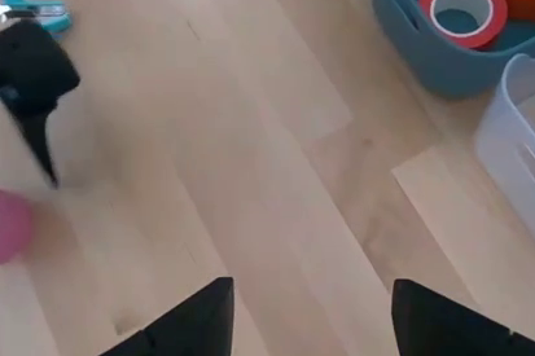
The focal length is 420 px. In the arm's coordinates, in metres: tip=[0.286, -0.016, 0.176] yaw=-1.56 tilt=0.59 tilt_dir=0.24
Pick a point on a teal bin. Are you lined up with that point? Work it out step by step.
Teal bin: at (456, 71)
Spot straight below the gripper: (334, 310)
Gap right in the image ≈ 0.082 m
Gap up in the image ≈ 0.145 m
Image right, in the arm's axes = (cos(yaw), sin(yaw)) = (cos(-1.56), sin(-1.56)) = (0.011, -1.000)
Image up, in the arm's axes = (-sin(yaw), cos(yaw)) = (1.000, 0.011)
Move = gap right × image right + gap up × image up = 0.082 × (0.011, -1.000) + 0.145 × (1.000, 0.011) = (0.146, -0.080) m
New position = tip + move = (0.286, -0.016) + (0.146, -0.080) = (0.432, -0.096) m
Length of the move = √(0.146² + (-0.080)²) = 0.166 m
Lined up (within 0.02 m)? 0.166 ≥ 0.02, so no
